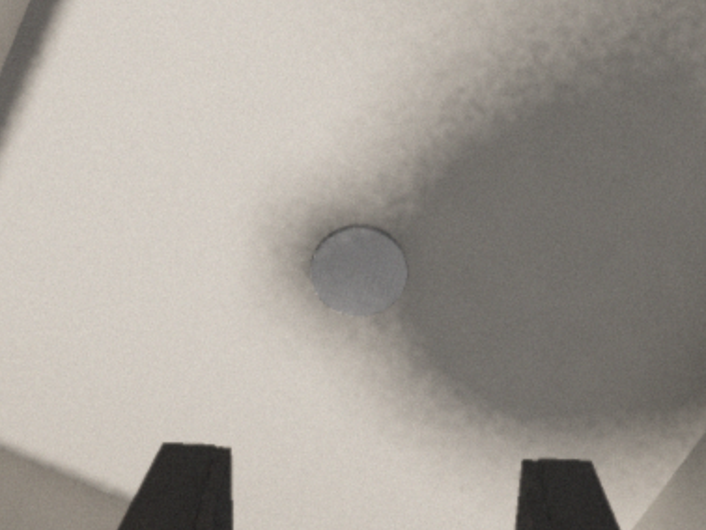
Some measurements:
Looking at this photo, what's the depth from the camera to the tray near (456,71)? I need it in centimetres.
The camera is 19.2 centimetres from the tray near (456,71).
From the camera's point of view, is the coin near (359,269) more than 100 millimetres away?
Yes.
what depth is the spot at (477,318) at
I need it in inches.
The camera is 8.3 inches from the spot at (477,318).
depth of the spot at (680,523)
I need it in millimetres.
It's 217 millimetres away.
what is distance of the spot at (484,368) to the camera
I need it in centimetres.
I'd say 21.6 centimetres.
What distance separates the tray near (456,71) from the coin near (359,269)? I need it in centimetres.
approx 4.0 centimetres
